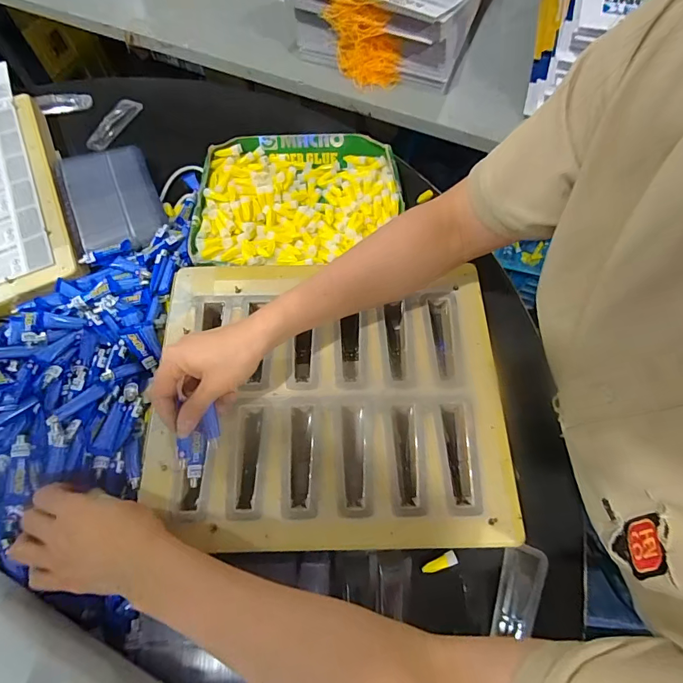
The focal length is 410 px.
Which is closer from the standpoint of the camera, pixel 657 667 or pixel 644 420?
pixel 657 667

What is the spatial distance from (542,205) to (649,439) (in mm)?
166

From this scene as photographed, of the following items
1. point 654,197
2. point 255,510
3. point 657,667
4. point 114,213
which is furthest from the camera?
point 114,213

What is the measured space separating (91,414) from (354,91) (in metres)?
0.595

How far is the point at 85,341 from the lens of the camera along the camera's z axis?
438 mm

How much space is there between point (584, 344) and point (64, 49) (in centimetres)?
193.0

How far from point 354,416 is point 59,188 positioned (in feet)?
1.569

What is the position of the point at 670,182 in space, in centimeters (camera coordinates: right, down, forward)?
(16.8, -8.1, 20.9)

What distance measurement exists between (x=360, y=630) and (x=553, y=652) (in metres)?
0.108

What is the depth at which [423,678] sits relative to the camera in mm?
218

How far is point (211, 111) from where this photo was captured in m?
0.656

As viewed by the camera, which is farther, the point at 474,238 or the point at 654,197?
the point at 474,238

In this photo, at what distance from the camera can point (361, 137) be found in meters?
0.553

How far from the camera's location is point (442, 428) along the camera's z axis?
403mm

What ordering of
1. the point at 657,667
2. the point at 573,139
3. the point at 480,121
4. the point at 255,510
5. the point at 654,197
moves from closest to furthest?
the point at 657,667 → the point at 654,197 → the point at 573,139 → the point at 255,510 → the point at 480,121

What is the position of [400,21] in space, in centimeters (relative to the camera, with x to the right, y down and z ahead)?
(8.1, -43.7, 55.9)

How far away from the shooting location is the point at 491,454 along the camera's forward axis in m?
0.390

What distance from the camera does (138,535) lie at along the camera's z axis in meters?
0.308

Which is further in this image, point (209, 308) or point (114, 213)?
point (114, 213)

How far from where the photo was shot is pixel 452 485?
379 mm

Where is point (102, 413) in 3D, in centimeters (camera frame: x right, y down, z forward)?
(-24.0, 7.2, 41.1)

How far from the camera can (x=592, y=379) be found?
0.848 ft

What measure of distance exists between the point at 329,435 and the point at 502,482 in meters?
0.166
